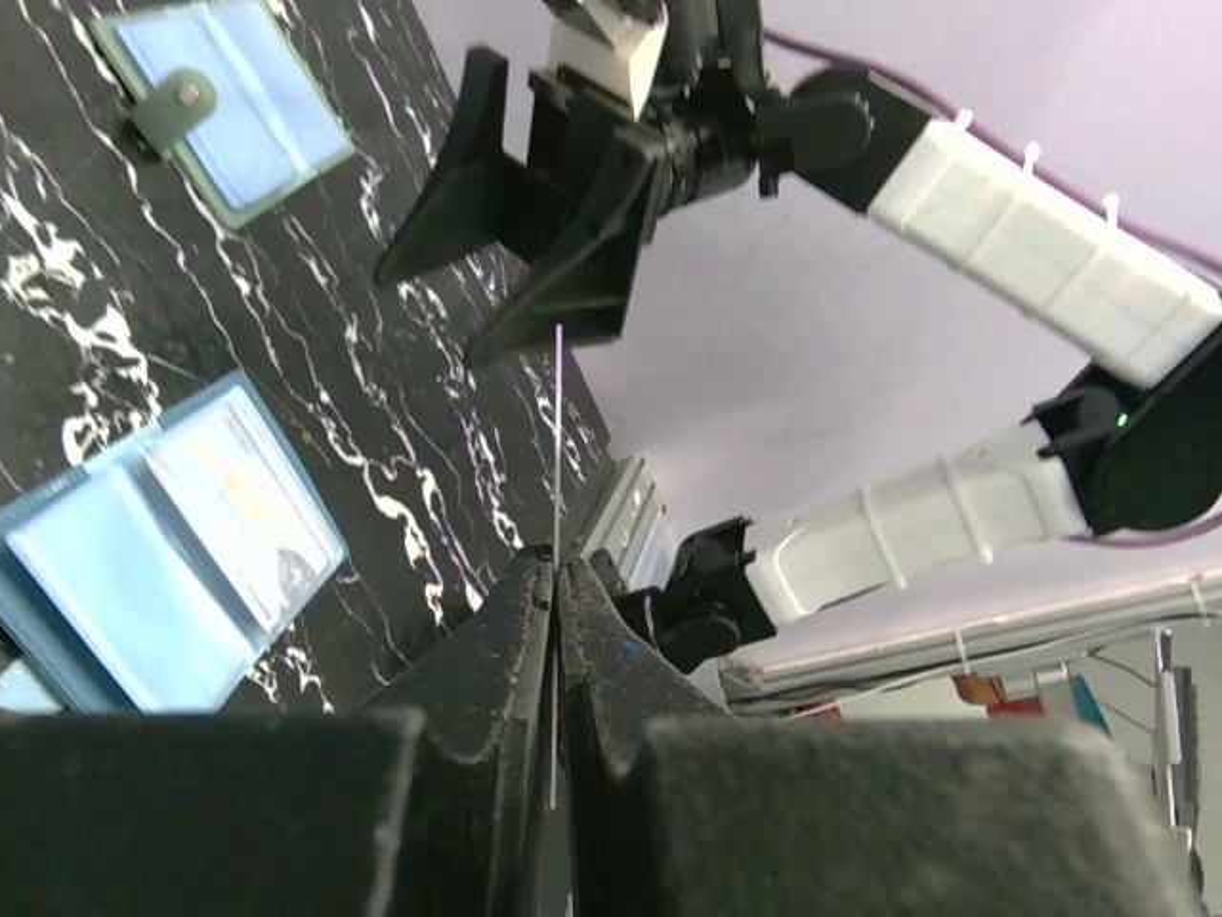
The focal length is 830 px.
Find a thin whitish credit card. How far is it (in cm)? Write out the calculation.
Position in the image: (218, 463)
Edge pixels: (189, 419), (308, 598)
Size in the image = sqrt((308 - 189)**2 + (598 - 419)**2) = 215 px
Physical size ~ 9.1 cm
Depth = focal length * physical size / size in the image = 830 * 9.1 / 215 = 35.1 cm
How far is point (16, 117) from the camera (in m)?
0.320
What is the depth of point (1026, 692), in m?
0.828
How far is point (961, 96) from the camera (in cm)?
66.5
